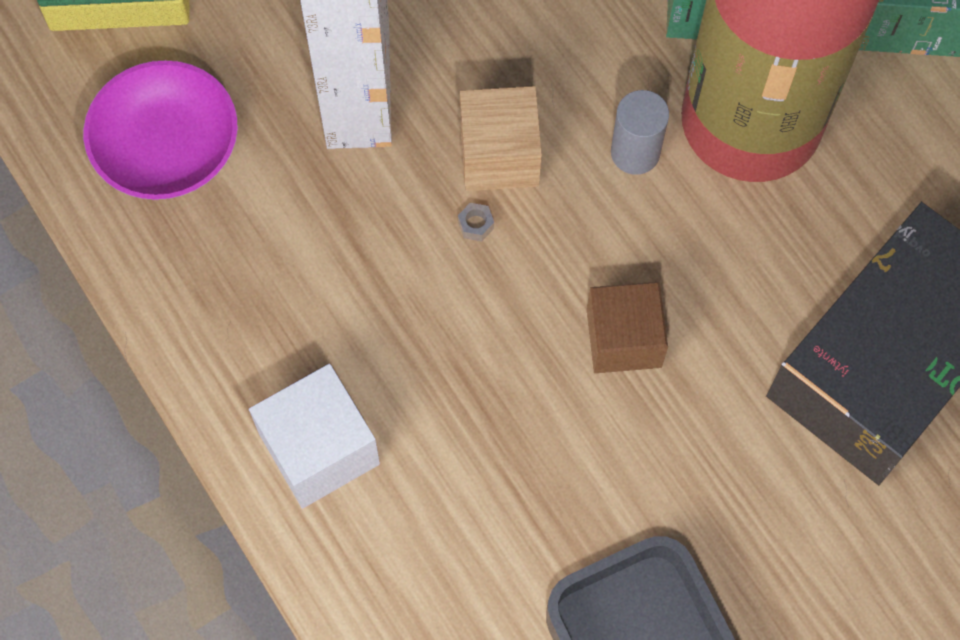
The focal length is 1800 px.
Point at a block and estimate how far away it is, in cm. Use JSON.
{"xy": [500, 138], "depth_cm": 105.1}
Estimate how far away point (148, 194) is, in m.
1.063
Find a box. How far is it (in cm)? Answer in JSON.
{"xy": [882, 350], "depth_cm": 99.0}
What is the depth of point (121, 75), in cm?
109.0
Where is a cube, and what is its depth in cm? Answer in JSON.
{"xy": [315, 436], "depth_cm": 98.2}
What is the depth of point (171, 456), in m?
1.710
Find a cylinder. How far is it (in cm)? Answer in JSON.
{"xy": [639, 132], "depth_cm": 104.4}
